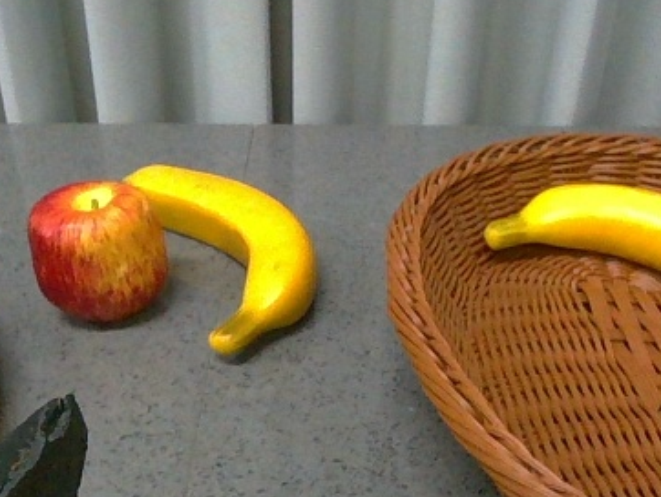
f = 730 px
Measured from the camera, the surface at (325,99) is 65.5 cm away.
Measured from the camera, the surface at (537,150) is 42.4 cm away.
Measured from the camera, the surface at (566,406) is 31.6 cm away.
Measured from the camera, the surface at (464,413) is 23.1 cm away.
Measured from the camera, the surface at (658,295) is 39.2 cm away.
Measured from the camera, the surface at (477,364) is 33.6 cm away.
